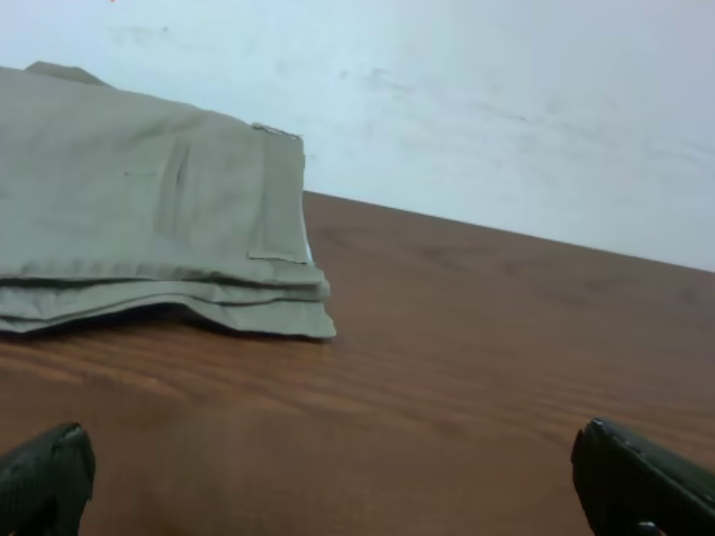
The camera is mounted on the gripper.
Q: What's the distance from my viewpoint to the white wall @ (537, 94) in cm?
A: Roughly 56.5 centimetres.
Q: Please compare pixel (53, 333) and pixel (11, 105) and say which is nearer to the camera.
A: Pixel (53, 333).
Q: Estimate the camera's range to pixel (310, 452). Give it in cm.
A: Roughly 29.4 centimetres.
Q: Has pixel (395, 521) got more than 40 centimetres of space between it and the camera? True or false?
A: False.
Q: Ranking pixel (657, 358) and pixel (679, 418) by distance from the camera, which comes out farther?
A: Pixel (657, 358).
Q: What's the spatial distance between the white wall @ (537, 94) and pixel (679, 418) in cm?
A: Roughly 35.1 centimetres.
